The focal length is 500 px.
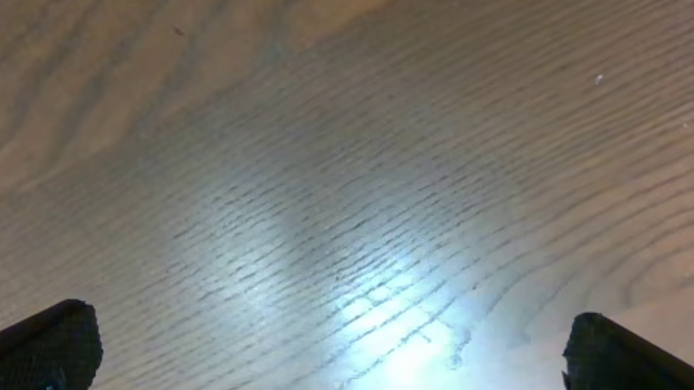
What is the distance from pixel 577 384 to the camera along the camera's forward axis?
3.78 inches

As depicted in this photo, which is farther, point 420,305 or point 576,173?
point 420,305

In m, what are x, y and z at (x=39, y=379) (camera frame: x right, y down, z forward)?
(-0.049, 0.029, 0.079)

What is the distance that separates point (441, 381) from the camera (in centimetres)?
26.7

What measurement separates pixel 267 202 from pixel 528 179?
117 mm

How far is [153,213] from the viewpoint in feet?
0.770

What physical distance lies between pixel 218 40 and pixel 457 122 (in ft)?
0.349

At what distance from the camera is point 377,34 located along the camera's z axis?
20.0 cm

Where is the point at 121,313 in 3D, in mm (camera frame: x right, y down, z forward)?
(-117, 61, 257)

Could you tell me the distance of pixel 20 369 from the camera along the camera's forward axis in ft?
0.244

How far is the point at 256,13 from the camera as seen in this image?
0.650ft

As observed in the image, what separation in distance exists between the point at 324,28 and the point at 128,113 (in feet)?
0.310

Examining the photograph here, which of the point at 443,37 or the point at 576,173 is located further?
the point at 576,173

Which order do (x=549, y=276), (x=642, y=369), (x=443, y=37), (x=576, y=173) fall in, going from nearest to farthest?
(x=642, y=369) → (x=443, y=37) → (x=576, y=173) → (x=549, y=276)

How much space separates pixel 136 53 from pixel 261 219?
91 millimetres

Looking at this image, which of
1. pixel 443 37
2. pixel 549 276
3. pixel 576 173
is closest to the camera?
pixel 443 37

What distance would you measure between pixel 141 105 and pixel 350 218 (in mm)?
106

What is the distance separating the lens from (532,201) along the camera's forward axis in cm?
22.7

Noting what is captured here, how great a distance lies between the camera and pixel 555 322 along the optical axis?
25.1cm

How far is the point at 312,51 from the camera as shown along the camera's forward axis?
0.204m

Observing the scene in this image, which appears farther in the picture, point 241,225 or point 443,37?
point 241,225

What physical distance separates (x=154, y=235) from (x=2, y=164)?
0.255 feet

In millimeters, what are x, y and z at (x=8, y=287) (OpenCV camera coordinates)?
(-175, 48, 253)
